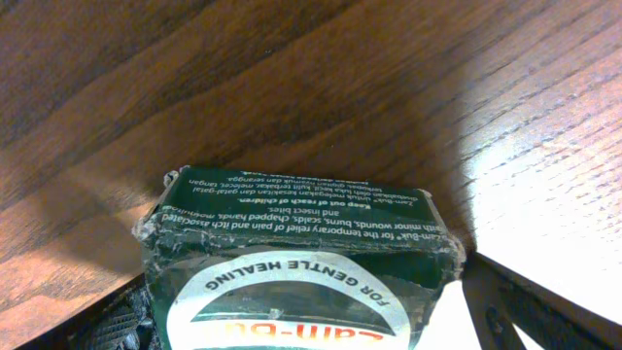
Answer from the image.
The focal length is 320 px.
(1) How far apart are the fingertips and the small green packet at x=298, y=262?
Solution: 3.7 centimeters
